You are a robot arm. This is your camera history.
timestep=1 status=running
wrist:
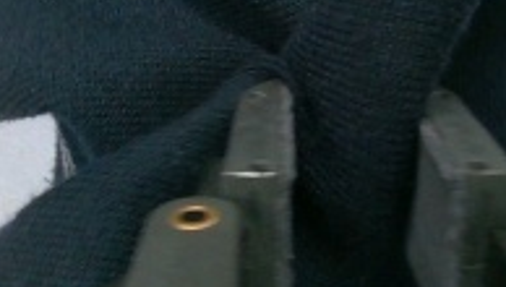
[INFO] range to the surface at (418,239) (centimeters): 8.8
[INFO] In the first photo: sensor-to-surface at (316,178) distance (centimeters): 9.5
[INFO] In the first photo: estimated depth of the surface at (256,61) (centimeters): 11.1
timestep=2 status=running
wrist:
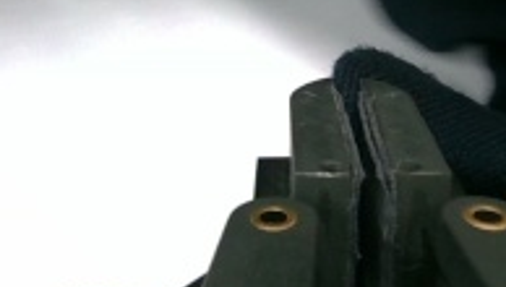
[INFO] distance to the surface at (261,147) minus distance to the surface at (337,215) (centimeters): 10.8
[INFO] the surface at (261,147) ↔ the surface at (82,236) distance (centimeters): 6.2
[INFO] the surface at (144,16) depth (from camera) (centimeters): 21.9
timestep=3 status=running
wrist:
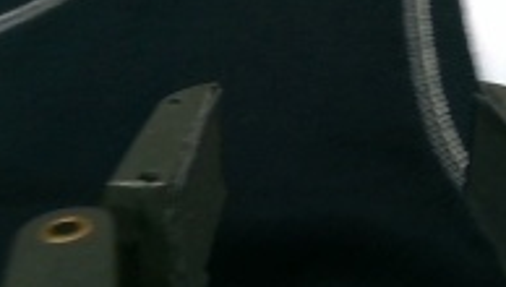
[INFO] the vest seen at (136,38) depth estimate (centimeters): 21.6
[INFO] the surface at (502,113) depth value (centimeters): 8.7
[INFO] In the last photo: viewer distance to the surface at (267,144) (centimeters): 18.6
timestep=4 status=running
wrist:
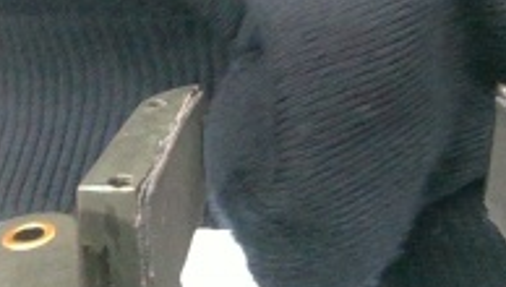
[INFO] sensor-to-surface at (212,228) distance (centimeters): 15.3
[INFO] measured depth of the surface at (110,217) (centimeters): 7.3
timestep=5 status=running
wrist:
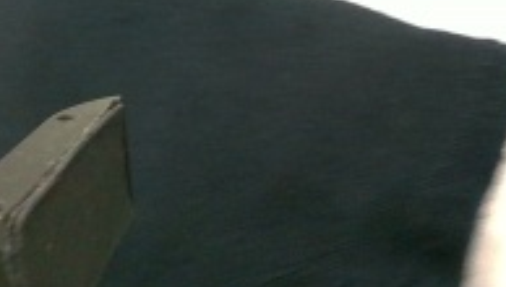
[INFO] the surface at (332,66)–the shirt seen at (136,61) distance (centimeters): 5.7
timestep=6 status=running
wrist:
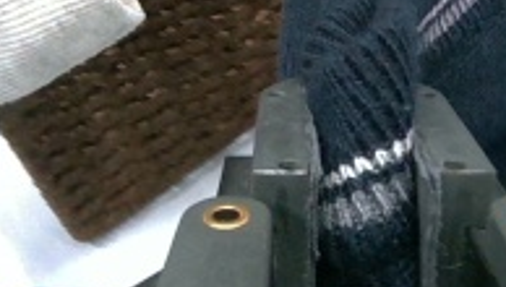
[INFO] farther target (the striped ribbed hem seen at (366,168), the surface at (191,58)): surface at (191,58)
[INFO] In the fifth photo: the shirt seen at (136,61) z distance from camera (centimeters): 16.5
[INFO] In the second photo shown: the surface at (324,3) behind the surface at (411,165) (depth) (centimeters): 13.3
